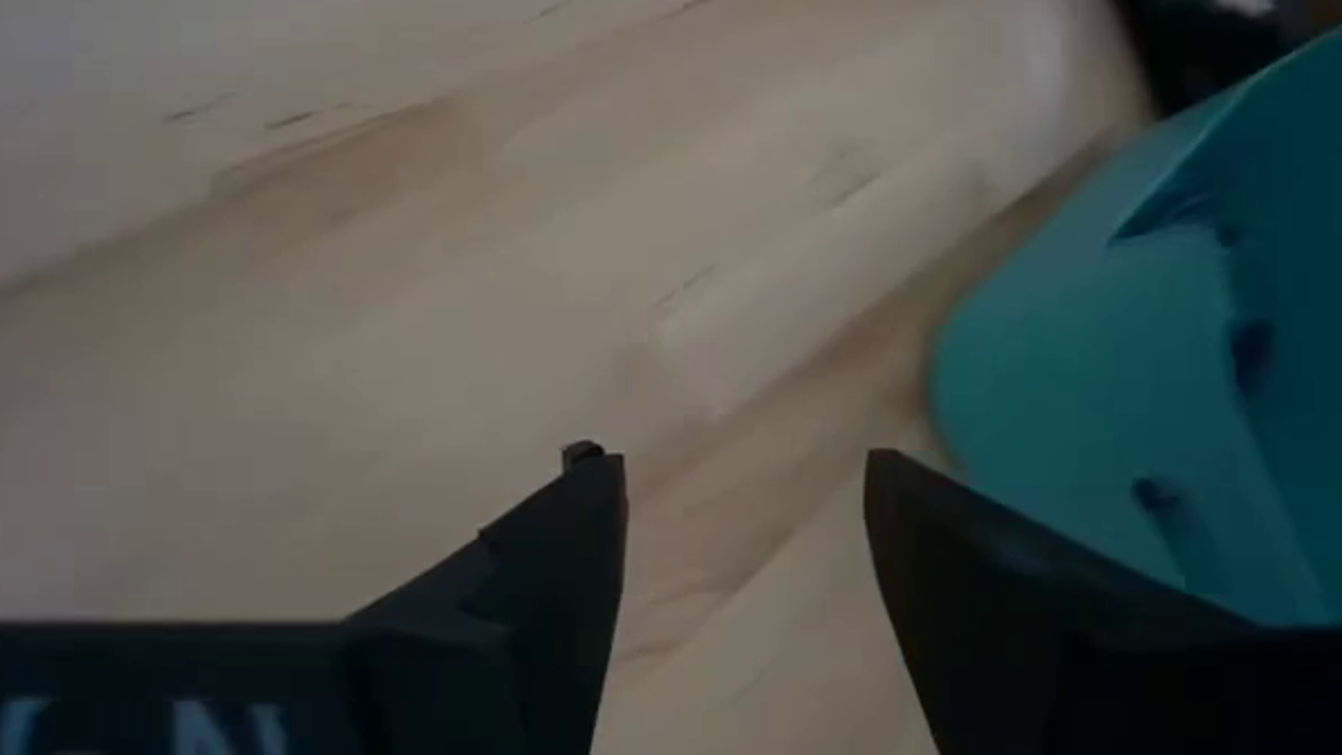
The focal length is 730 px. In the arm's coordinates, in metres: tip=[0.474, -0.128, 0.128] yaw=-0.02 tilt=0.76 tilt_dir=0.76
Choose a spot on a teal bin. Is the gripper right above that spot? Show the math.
Teal bin: at (1168, 370)
Spot straight below the gripper: (482, 480)
Gap right in the picture ≈ 0.156 m
Gap up in the picture ≈ 0.030 m
Picture right, in the arm's axes = (cos(yaw), sin(yaw)) = (cos(-0.02), sin(-0.02)) = (1.000, -0.020)
Picture up, in the arm's axes = (-sin(yaw), cos(yaw)) = (0.020, 1.000)
Move = gap right · picture right + gap up · picture up = 0.156 · (1.000, -0.020) + 0.030 · (0.020, 1.000) = (0.157, 0.027) m
Goal = tip + move = (0.474, -0.128) + (0.157, 0.027) = (0.631, -0.101) m
Length of the move = √(0.157² + 0.027²) = 0.159 m
Lined up (within 0.02 m)? 0.159 ≥ 0.02, so no
